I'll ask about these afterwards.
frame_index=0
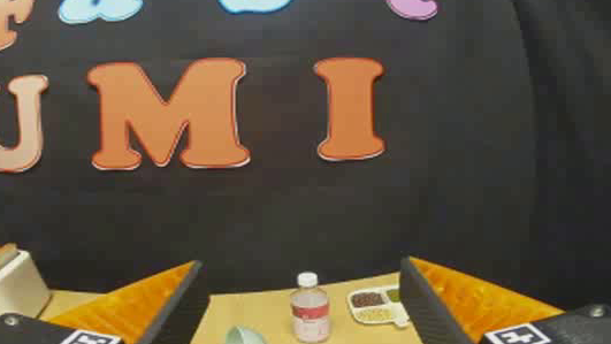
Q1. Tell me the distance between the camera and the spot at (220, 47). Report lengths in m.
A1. 0.763 metres.

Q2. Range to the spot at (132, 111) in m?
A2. 0.746 metres.

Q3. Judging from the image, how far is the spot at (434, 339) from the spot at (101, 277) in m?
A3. 0.894 metres.

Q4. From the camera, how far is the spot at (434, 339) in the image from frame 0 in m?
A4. 0.105 metres.

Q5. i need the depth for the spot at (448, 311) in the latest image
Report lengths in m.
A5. 0.101 metres.

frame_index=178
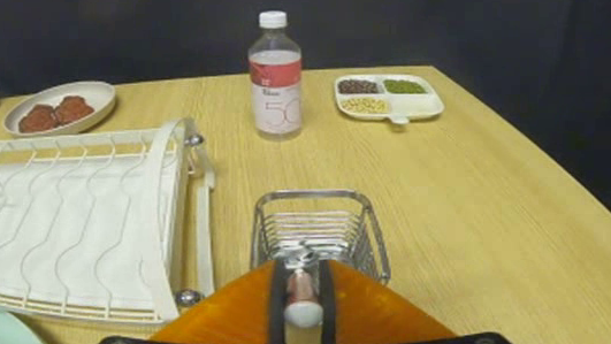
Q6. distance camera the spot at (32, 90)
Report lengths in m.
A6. 0.677 metres.

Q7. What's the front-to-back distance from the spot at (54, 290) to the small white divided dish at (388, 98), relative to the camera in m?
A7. 0.272 metres.

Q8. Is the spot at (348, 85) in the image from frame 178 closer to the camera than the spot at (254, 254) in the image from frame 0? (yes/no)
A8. Yes.

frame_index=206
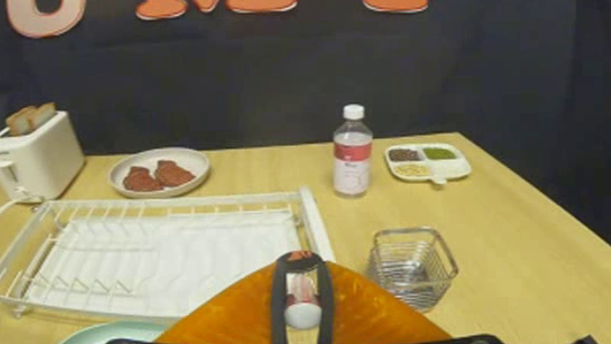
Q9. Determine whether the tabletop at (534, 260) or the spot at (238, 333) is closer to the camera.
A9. The spot at (238, 333).

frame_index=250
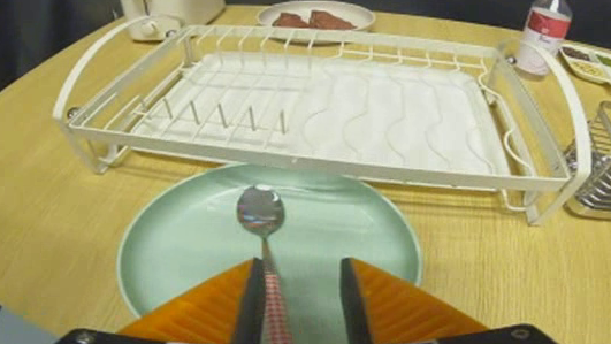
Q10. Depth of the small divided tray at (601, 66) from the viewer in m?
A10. 0.479 metres.

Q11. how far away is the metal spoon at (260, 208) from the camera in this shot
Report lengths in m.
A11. 0.281 metres.

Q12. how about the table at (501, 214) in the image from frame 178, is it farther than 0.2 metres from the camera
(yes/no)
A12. Yes.

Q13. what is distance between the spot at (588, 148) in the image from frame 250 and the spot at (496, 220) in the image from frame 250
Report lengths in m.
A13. 0.111 metres.

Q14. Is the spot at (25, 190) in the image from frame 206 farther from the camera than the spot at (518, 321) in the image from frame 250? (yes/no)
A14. Yes.

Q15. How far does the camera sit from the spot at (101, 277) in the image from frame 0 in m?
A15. 0.785 metres.

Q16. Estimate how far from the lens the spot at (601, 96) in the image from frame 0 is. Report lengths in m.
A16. 0.698 metres.

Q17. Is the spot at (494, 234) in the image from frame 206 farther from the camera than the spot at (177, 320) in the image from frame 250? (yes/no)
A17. Yes.

